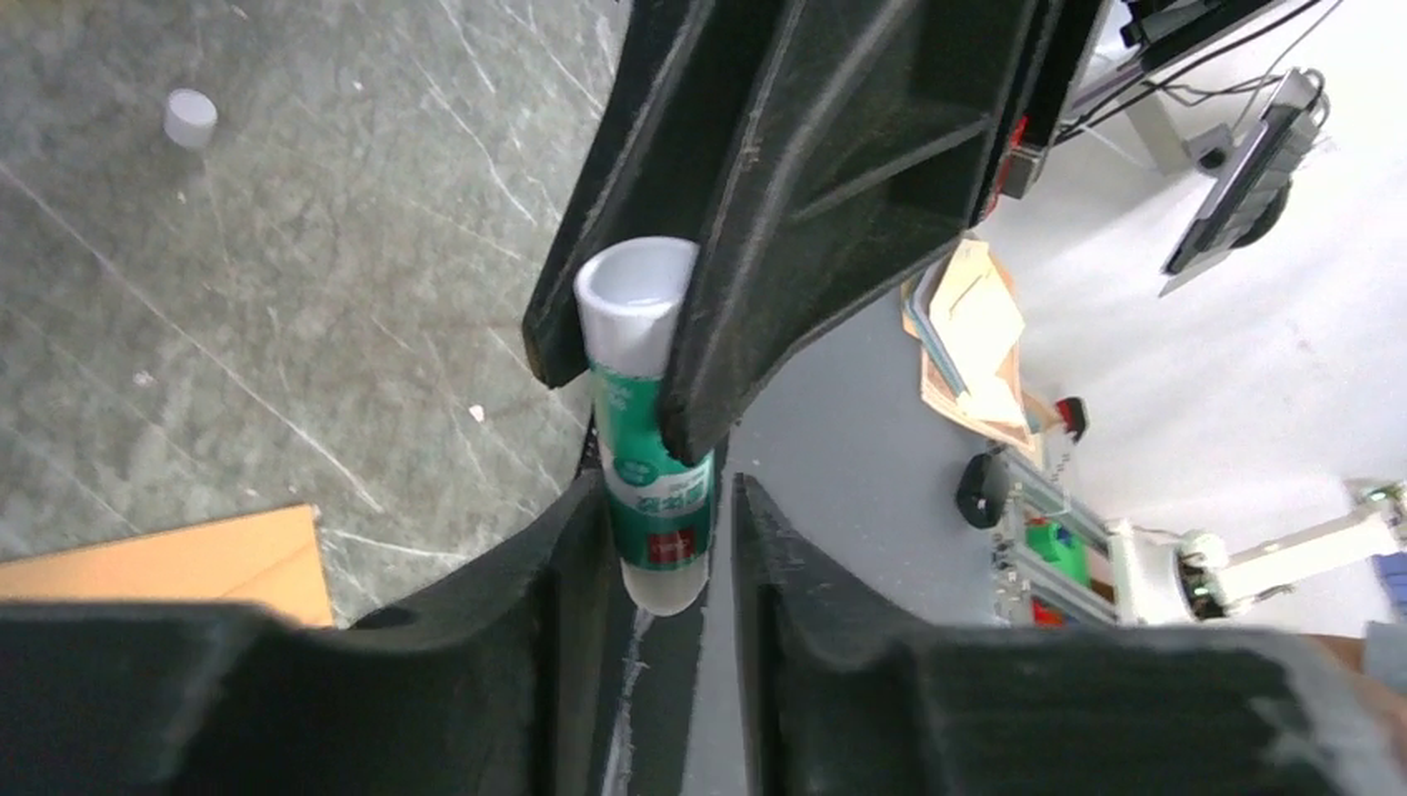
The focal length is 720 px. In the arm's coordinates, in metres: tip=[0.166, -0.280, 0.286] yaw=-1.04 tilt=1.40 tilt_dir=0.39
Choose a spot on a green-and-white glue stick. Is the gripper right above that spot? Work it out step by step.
Green-and-white glue stick: pixel (632, 281)
Where the gripper would land: (326, 635)
Gap right in the image ≈ -0.042 m (as if seen from straight overhead; perspective puts the point's pixel right of the landing spot)
Gap up in the image ≈ 0.008 m
Image right, in the arm's axes = (cos(yaw), sin(yaw)) = (cos(-1.04), sin(-1.04)) = (0.506, -0.862)
Image up, in the arm's axes = (-sin(yaw), cos(yaw)) = (0.862, 0.506)
Move = gap right × image right + gap up × image up = -0.042 × (0.506, -0.862) + 0.008 × (0.862, 0.506) = (-0.014, 0.040) m
Target = tip + move = (0.166, -0.280) + (-0.014, 0.040) = (0.152, -0.240) m
Length of the move = √((-0.014)² + 0.040²) = 0.042 m
Lined up (within 0.02 m)? 0.042 ≥ 0.02, so no
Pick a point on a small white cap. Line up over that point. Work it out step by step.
Small white cap: pixel (193, 115)
Where the gripper would land: (326, 635)
Gap right in the image ≈ -0.124 m
Gap up in the image ≈ 0.234 m
Image right, in the arm's axes = (cos(yaw), sin(yaw)) = (cos(-1.04), sin(-1.04)) = (0.506, -0.862)
Image up, in the arm's axes = (-sin(yaw), cos(yaw)) = (0.862, 0.506)
Move = gap right × image right + gap up × image up = -0.124 × (0.506, -0.862) + 0.234 × (0.862, 0.506) = (0.139, 0.225) m
Target = tip + move = (0.166, -0.280) + (0.139, 0.225) = (0.305, -0.055) m
Length of the move = √(0.139² + 0.225²) = 0.264 m
Lined up before moving (within 0.02 m)? 0.264 ≥ 0.02, so no
